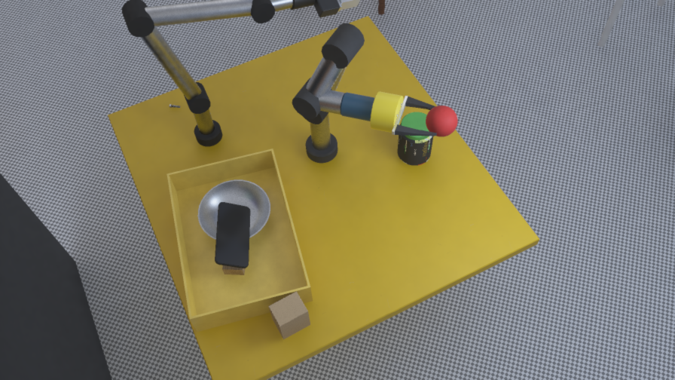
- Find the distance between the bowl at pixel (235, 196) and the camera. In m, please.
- around 1.57 metres
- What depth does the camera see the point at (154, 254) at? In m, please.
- around 2.20 metres
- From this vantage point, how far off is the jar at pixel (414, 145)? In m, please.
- around 1.54 metres
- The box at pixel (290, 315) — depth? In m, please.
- around 1.33 metres
